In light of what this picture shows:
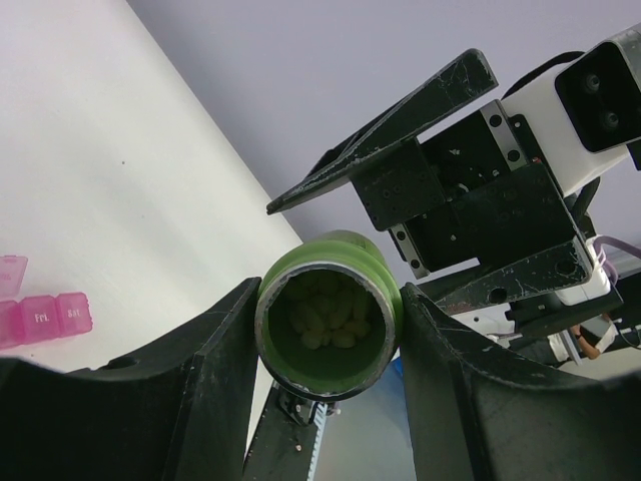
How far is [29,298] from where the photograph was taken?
0.337 meters

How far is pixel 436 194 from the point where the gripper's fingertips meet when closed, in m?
0.100

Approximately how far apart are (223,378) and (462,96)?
15.9 cm

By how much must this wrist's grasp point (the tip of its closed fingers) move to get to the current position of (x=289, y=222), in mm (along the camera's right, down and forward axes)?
(-80, -60, 724)

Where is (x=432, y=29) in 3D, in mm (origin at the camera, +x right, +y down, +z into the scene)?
(175, -347, 636)

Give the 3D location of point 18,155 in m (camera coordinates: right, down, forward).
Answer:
(-0.317, -0.088, 0.399)

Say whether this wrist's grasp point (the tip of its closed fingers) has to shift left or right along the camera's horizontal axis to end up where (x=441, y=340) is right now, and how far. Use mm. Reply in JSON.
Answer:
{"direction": "right", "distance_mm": 25}

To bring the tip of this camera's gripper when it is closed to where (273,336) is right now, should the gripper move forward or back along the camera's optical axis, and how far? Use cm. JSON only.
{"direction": "back", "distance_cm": 2.5}

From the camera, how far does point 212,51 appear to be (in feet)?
2.355

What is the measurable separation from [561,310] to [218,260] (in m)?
0.475

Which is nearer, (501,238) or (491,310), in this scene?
(501,238)

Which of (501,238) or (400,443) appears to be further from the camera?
(400,443)

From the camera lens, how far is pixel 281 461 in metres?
0.534

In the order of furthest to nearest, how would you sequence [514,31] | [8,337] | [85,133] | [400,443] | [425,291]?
[400,443], [514,31], [85,133], [8,337], [425,291]

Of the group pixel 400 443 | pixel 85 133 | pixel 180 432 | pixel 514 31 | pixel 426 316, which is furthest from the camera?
pixel 400 443

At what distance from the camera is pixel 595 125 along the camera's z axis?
0.585 ft

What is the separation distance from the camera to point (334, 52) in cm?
68.2

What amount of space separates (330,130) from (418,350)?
69.4 cm

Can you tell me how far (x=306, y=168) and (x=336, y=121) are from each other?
0.115 m

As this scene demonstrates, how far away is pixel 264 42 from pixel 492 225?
0.631 meters

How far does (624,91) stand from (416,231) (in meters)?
0.121

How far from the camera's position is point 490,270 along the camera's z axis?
0.192 metres

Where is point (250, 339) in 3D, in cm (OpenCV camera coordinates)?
(-2.4, 3.1, 12.4)

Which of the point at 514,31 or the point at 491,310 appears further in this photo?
the point at 514,31

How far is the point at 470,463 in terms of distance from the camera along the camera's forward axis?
7.1 cm

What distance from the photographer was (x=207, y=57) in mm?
725

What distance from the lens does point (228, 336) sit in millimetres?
98
